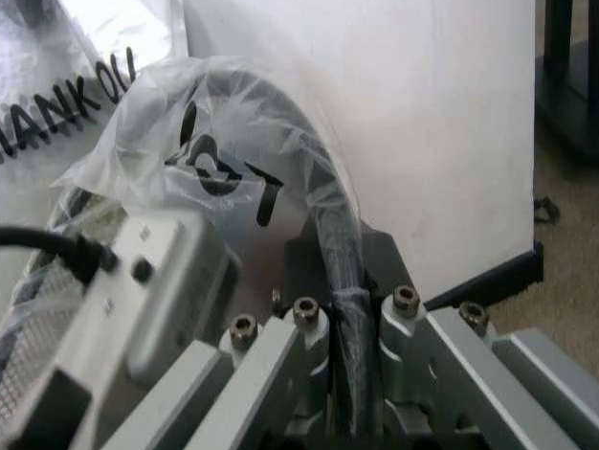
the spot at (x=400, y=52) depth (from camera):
37 centimeters.
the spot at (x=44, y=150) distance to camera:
30 centimeters.
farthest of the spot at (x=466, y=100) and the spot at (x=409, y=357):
The spot at (x=466, y=100).
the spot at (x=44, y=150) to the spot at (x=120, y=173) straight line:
23 centimeters.
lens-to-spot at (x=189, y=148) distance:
13 centimeters.
